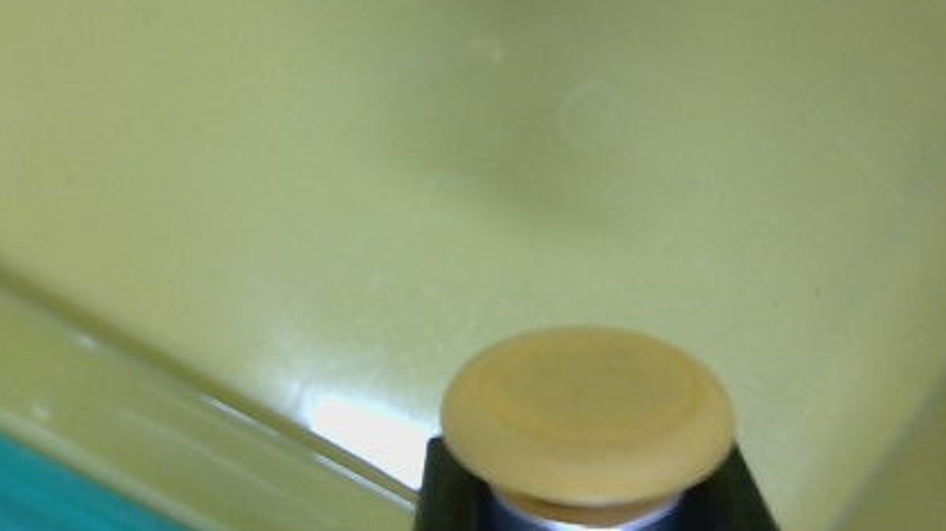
Q1. From fingertips to the yellow-capped button located at (570, 416), what's the distance, in centimeters? Answer in JSON.
A1. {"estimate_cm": 2.6}

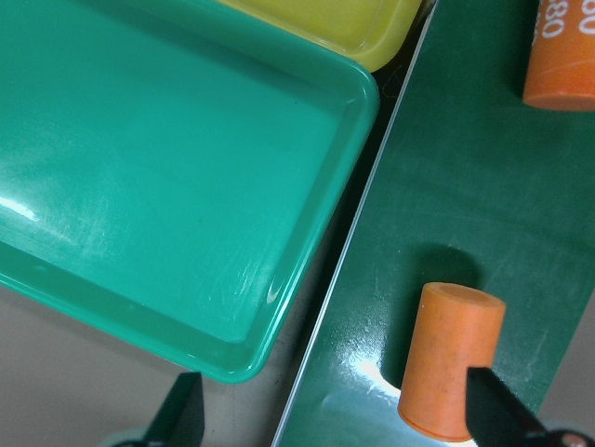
Q2. From fingertips to the orange cylinder located at (459, 317), what's the distance, in centimeters? Answer in JSON.
A2. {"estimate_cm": 10.9}

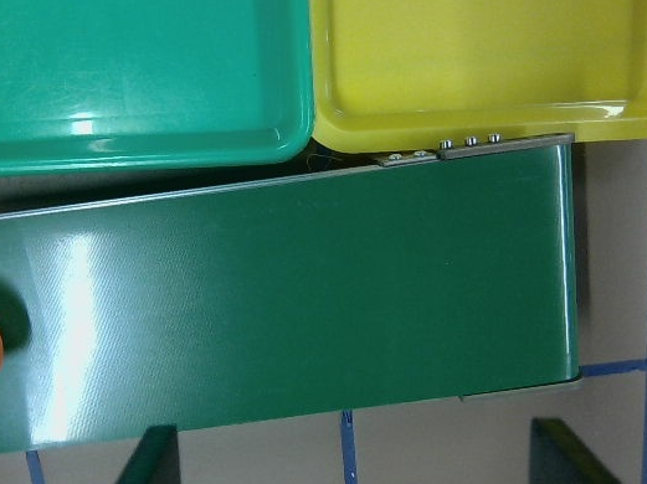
Q3. From fingertips to the green tray located at (72, 50), what's the distance, in centimeters? Answer in JSON.
A3. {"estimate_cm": 32.7}

